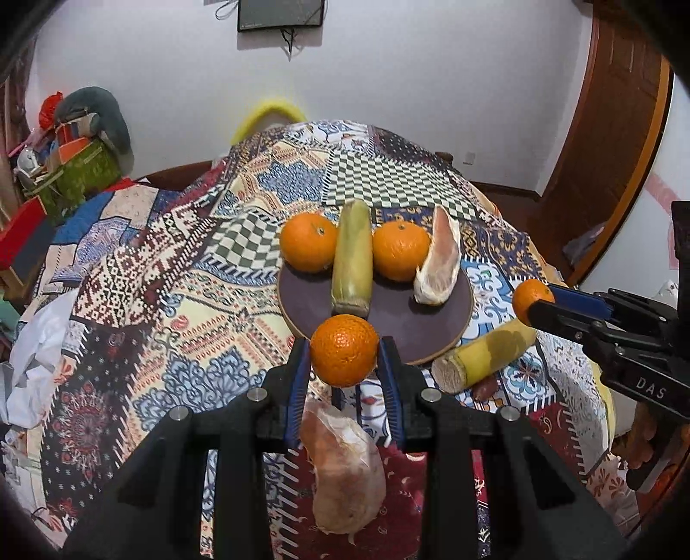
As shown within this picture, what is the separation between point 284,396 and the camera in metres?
0.079

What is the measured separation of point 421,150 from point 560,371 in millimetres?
564

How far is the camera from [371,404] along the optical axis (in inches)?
7.37

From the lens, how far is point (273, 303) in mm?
239

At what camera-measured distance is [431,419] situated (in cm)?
6.9

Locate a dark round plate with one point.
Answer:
(311, 301)

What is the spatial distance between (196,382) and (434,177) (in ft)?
1.755

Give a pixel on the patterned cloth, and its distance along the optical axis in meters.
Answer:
(172, 301), 0.205 meters

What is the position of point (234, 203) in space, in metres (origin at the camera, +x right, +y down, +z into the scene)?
(-0.173, -0.116, 0.375)

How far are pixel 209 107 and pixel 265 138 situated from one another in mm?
906

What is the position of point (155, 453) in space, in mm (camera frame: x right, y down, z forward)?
(-50, 47, 45)

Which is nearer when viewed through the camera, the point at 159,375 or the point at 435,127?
the point at 159,375

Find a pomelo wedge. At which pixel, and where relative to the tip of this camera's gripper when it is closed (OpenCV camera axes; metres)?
(438, 262), offset (0.089, -0.049, 0.113)

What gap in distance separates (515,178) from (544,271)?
1.899 metres

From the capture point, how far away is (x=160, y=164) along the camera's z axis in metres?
1.175

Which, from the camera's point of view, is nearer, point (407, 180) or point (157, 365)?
point (157, 365)

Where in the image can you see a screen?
(280, 15)

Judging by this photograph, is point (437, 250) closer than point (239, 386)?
No

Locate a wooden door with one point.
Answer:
(612, 150)

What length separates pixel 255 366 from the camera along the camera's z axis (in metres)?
0.193

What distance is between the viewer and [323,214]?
381mm

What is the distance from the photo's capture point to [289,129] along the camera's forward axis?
535mm
